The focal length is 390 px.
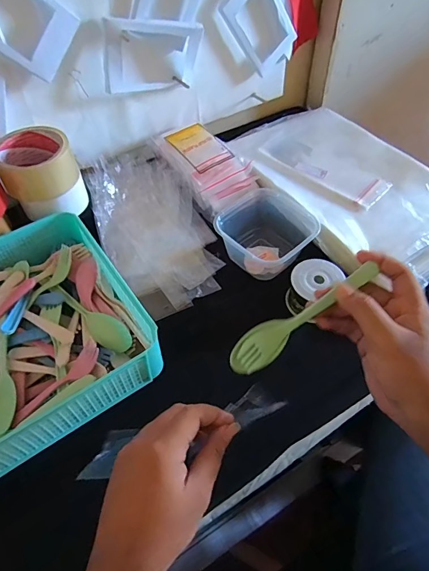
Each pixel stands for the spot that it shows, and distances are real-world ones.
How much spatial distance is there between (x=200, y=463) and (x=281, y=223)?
36.3 cm

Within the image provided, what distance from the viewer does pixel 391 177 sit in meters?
0.62

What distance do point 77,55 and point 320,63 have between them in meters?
0.47

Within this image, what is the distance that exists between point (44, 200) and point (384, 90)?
1310 mm

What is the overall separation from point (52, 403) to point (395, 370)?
32.9 centimetres

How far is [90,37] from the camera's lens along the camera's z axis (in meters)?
0.52

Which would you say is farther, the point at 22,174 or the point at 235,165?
the point at 235,165

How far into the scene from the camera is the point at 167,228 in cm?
58.7

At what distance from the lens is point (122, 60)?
53.1cm

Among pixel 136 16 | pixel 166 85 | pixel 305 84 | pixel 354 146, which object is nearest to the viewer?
pixel 136 16

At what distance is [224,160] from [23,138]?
0.29m

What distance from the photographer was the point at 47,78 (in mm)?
505

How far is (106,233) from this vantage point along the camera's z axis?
0.56 metres

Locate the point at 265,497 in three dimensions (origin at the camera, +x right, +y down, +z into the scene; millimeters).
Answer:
(112, 471, 857)

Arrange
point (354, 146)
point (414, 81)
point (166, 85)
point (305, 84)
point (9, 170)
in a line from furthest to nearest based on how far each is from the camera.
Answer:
1. point (414, 81)
2. point (305, 84)
3. point (354, 146)
4. point (166, 85)
5. point (9, 170)

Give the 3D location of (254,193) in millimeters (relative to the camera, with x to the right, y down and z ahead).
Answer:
(57, -131, 548)

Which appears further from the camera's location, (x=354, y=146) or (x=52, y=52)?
(x=354, y=146)

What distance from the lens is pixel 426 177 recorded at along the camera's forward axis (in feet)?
2.03

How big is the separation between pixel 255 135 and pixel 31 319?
484 millimetres

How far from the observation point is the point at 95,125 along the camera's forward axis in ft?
1.96

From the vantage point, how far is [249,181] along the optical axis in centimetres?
61.9

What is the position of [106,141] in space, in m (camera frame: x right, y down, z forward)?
(-0.172, -0.231, 0.619)

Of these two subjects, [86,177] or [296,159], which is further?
[296,159]
